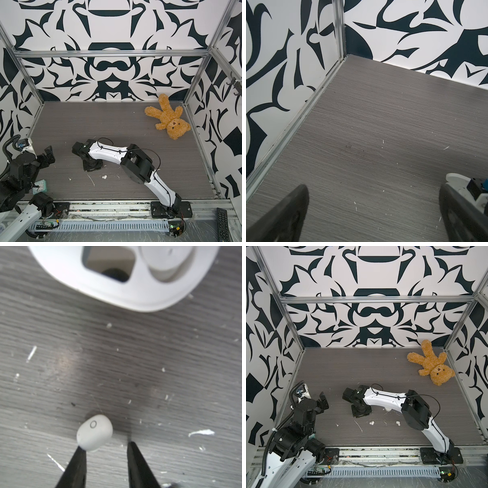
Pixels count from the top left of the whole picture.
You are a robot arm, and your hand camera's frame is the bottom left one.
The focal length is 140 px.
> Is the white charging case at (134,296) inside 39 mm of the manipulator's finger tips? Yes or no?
No.
